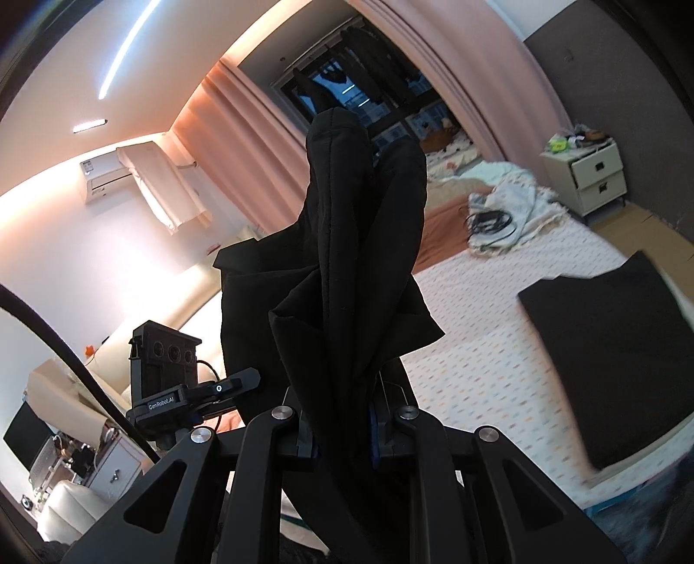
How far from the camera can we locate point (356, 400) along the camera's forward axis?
96mm

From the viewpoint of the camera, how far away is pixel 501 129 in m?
1.205

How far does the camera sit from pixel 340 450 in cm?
8.8

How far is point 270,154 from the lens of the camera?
1.787 metres

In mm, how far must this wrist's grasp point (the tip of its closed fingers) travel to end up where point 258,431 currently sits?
60

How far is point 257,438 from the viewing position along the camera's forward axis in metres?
0.073

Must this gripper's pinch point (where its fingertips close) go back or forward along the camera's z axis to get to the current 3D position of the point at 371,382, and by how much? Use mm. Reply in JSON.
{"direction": "back", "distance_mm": 29}

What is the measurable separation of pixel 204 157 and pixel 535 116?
95.71 inches

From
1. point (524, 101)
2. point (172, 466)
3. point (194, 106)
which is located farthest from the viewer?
point (194, 106)

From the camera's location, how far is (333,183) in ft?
0.341

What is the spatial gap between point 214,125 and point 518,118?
2.129 m

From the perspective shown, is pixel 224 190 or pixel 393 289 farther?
pixel 224 190

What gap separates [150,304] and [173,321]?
0.177 m

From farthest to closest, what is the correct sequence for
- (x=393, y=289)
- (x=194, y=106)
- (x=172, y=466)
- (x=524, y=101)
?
(x=194, y=106) → (x=524, y=101) → (x=393, y=289) → (x=172, y=466)

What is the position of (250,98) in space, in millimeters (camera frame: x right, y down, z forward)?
(-610, -1315, 1444)

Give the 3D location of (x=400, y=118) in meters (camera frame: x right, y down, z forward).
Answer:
(0.562, -1.620, 2.140)

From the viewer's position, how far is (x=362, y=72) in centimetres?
163.0

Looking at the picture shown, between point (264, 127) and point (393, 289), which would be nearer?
point (393, 289)

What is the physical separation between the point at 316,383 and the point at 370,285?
1.67 inches

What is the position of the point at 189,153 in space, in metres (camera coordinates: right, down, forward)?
(-1.267, -1.163, 1.831)

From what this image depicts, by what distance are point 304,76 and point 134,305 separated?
6.691ft

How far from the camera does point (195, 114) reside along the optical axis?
160.6 centimetres

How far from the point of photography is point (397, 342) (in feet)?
0.351

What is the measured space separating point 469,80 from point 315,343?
5.823ft

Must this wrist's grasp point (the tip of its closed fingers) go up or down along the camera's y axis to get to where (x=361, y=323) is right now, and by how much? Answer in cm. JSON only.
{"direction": "up", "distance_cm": 2.4}

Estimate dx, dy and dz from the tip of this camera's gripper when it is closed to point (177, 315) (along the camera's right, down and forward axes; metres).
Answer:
(-0.951, 0.103, 1.264)

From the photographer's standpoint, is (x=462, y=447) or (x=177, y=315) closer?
(x=462, y=447)
